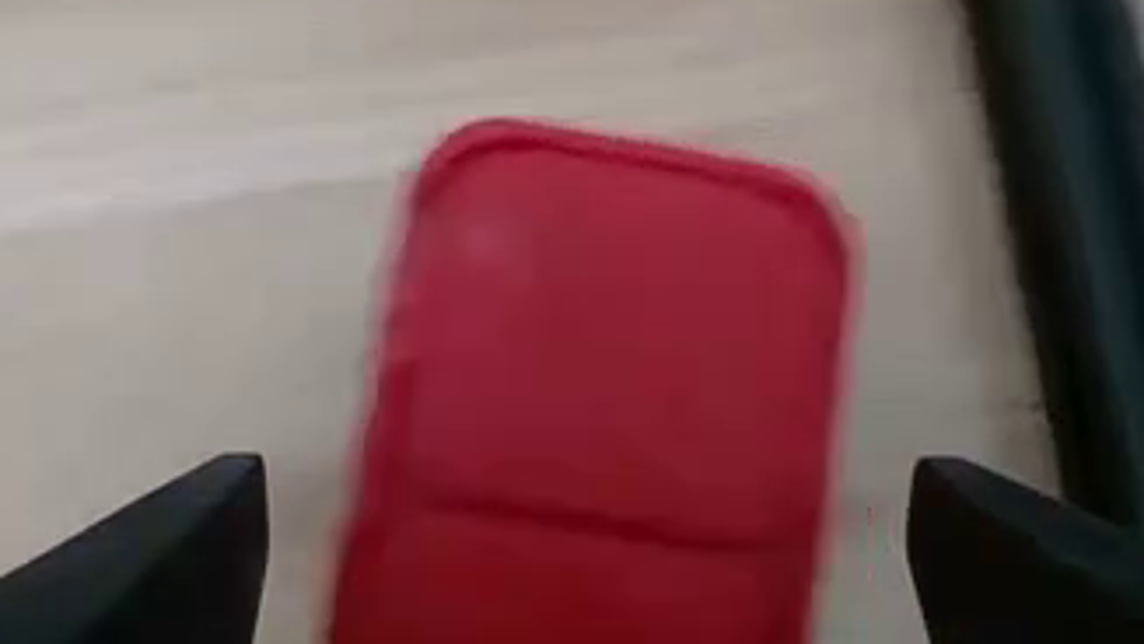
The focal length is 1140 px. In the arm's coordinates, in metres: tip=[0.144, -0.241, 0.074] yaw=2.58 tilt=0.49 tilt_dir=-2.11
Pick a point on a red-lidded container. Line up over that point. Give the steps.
Red-lidded container: at (596, 460)
Going straight down, the gripper lands at: (587, 495)
Error right in the picture ≈ 0.001 m
Error up in the picture ≈ 0.003 m
Picture right, in the arm's axes = (cos(yaw), sin(yaw)) = (cos(2.58), sin(2.58)) = (-0.846, 0.533)
Picture up, in the arm's axes = (-sin(yaw), cos(yaw)) = (-0.533, -0.846)
Move = error right × picture right + error up × picture up = 0.001 × (-0.846, 0.533) + 0.003 × (-0.533, -0.846) = (-0.002, -0.002) m
New position = tip + move = (0.144, -0.241) + (-0.002, -0.002) = (0.142, -0.243) m
Length of the move = √((-0.002)² + (-0.002)²) = 0.003 m
Lined up before the move (within 0.02 m)? 0.003 < 0.02, so yes
